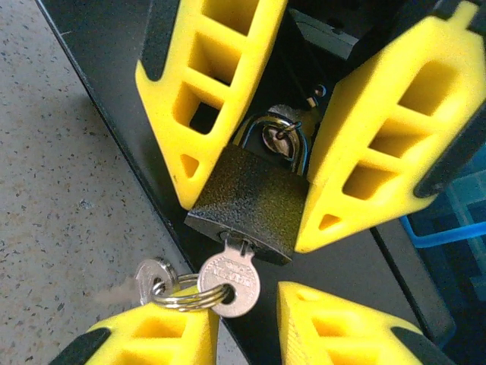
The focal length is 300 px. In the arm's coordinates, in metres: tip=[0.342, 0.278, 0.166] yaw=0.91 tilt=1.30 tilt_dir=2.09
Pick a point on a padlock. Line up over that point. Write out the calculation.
Padlock: at (246, 203)
Going straight down, the gripper lands at: (30, 344)
Offset right in the image ~ -0.022 m (measured parallel to the ground, though from here the point appears right of the landing spot)
Offset up in the image ~ 0.017 m
Image right, in the arm's axes = (cos(yaw), sin(yaw)) = (cos(0.91), sin(0.91)) = (0.614, 0.790)
Image up, in the arm's axes = (-sin(yaw), cos(yaw)) = (-0.790, 0.614)
Move = offset right * image right + offset up * image up = -0.022 * (0.614, 0.790) + 0.017 * (-0.790, 0.614) = (-0.027, -0.007) m
Target = tip + move = (0.342, 0.278) + (-0.027, -0.007) = (0.315, 0.271) m
Length of the move = sqrt((-0.027)**2 + (-0.007)**2) = 0.028 m
Lined up already (within 0.02 m)? 0.028 >= 0.02, so no
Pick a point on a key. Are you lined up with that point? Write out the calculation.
Key: at (232, 283)
Going straight down, the gripper lands at: (30, 344)
Offset right in the image ~ -0.016 m (measured parallel to the ground, though from here the point appears right of the landing spot)
Offset up in the image ~ -0.001 m
Image right, in the arm's axes = (cos(yaw), sin(yaw)) = (cos(0.91), sin(0.91)) = (0.614, 0.790)
Image up, in the arm's axes = (-sin(yaw), cos(yaw)) = (-0.790, 0.614)
Move = offset right * image right + offset up * image up = -0.016 * (0.614, 0.790) + (-0.001) * (-0.790, 0.614) = (-0.009, -0.013) m
Target = tip + move = (0.342, 0.278) + (-0.009, -0.013) = (0.333, 0.265) m
Length of the move = sqrt((-0.009)**2 + (-0.013)**2) = 0.016 m
Lined up (within 0.02 m)? 0.016 < 0.02, so yes
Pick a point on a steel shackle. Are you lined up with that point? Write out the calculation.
Steel shackle: at (261, 129)
Going straight down, the gripper lands at: (30, 344)
Offset right in the image ~ -0.017 m (measured parallel to the ground, though from here the point appears right of the landing spot)
Offset up in the image ~ 0.049 m
Image right, in the arm's axes = (cos(yaw), sin(yaw)) = (cos(0.91), sin(0.91)) = (0.614, 0.790)
Image up, in the arm's axes = (-sin(yaw), cos(yaw)) = (-0.790, 0.614)
Move = offset right * image right + offset up * image up = -0.017 * (0.614, 0.790) + 0.049 * (-0.790, 0.614) = (-0.049, 0.017) m
Target = tip + move = (0.342, 0.278) + (-0.049, 0.017) = (0.293, 0.295) m
Length of the move = sqrt((-0.049)**2 + 0.017**2) = 0.052 m
Lined up (within 0.02 m)? 0.052 >= 0.02, so no
